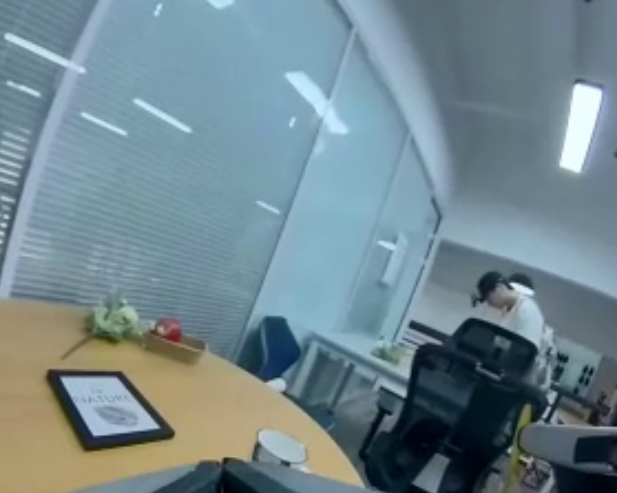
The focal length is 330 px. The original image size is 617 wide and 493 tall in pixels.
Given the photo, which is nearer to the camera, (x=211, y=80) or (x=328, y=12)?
(x=211, y=80)

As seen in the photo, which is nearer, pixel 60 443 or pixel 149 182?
pixel 60 443

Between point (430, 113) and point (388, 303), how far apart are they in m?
1.741

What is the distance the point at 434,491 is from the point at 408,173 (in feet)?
7.573

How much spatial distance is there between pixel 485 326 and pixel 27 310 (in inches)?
56.92

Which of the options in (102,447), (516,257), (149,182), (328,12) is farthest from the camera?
(516,257)

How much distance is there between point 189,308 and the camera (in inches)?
48.21

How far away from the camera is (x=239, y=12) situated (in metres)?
1.105

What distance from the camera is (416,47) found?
8.008 feet

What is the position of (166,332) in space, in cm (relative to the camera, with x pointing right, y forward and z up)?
(-36.0, 78.9, -22.2)

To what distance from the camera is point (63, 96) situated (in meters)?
0.684

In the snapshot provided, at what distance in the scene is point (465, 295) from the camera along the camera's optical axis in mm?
4394

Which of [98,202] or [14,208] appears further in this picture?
[98,202]

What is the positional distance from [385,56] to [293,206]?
1.224 metres

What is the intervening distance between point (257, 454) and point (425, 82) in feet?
9.790

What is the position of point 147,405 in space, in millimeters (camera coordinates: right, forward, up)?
(-267, 482, -274)

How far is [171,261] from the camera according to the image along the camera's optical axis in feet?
3.633

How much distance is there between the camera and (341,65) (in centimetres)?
168.6

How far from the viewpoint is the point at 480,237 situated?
165.22 inches

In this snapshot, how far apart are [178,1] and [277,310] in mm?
1407

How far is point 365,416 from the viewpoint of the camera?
2.950 meters

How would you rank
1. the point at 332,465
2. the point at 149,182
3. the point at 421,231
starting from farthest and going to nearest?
1. the point at 421,231
2. the point at 149,182
3. the point at 332,465

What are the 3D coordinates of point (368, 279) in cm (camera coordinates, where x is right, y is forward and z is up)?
(46.7, 267.2, -25.1)
